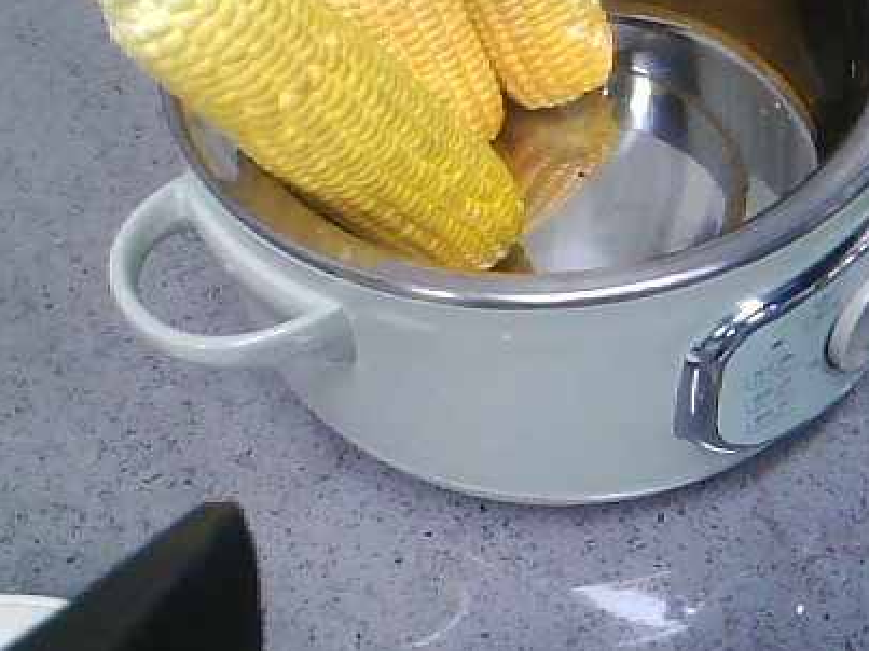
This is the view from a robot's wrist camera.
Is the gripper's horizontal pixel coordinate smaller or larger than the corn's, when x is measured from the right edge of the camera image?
smaller
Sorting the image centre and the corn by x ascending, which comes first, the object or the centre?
the object
